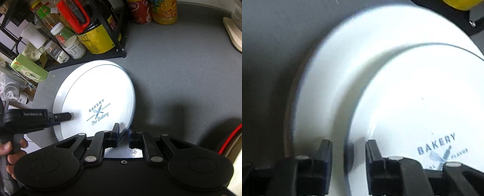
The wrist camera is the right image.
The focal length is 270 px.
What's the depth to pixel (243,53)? 18.0 centimetres
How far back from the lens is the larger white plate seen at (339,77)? 16.5 centimetres
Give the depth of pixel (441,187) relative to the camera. 9.4 centimetres
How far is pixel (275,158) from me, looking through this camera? 18.1 centimetres
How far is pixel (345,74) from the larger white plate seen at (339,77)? 0.5 centimetres
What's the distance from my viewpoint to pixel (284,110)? 18.9 centimetres
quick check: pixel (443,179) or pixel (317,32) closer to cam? pixel (443,179)
